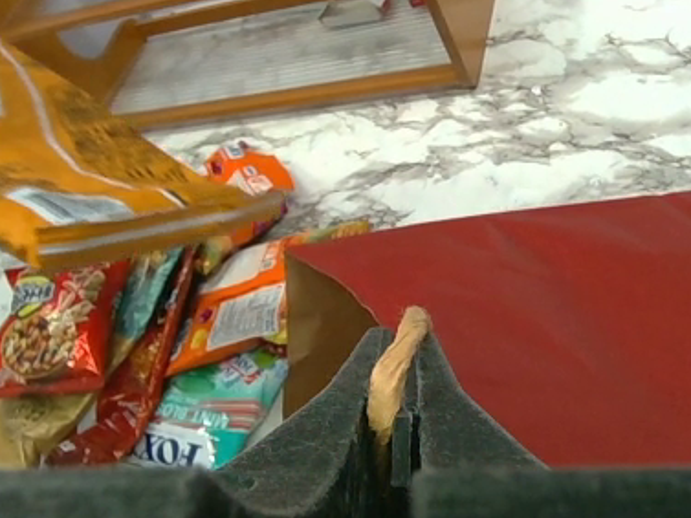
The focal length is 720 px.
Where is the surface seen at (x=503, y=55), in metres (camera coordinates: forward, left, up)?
(0.667, -0.149, 0.192)

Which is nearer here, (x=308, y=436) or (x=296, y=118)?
(x=308, y=436)

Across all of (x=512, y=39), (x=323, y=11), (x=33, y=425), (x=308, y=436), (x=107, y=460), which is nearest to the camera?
(x=308, y=436)

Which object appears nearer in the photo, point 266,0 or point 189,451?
point 189,451

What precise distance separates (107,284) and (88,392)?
0.283ft

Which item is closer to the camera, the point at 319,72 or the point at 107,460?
the point at 107,460

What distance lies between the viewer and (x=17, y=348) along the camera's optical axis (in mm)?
585

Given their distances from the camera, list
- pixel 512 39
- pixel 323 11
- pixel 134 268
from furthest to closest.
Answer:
pixel 323 11
pixel 512 39
pixel 134 268

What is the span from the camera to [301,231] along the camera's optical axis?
2.141 feet

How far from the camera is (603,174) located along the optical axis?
54.3 centimetres

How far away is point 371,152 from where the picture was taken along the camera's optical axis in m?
0.67

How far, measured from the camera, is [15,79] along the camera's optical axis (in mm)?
370

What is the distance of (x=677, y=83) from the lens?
56.0 centimetres

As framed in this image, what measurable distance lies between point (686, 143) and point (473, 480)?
56.3 centimetres

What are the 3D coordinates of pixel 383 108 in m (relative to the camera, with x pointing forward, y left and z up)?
(0.697, -0.038, 0.145)

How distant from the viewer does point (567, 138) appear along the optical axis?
1.898 ft

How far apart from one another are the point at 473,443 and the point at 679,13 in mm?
633

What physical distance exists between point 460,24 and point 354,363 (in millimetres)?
559

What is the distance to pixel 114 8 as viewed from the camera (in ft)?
2.26

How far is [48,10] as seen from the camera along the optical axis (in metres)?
0.77

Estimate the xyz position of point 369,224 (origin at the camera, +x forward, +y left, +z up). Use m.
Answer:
(0.619, -0.022, 0.030)

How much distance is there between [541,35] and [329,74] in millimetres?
226

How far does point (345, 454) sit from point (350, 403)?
18 millimetres
